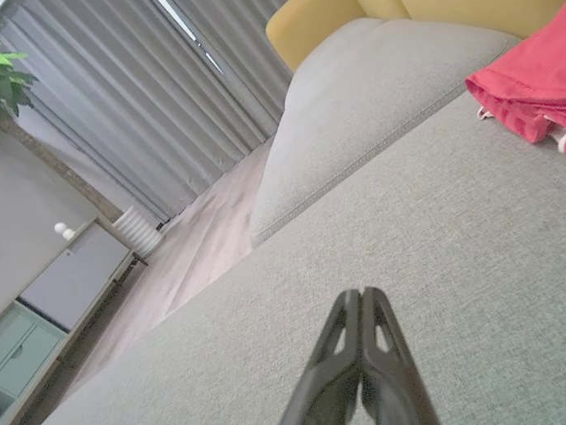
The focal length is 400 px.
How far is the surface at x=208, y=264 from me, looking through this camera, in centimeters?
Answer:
210.6
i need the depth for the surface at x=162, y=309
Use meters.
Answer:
2.087
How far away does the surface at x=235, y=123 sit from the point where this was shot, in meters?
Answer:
3.798
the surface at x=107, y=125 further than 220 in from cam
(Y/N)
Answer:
N
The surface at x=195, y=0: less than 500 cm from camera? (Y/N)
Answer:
Y
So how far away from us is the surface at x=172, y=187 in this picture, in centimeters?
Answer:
409.4
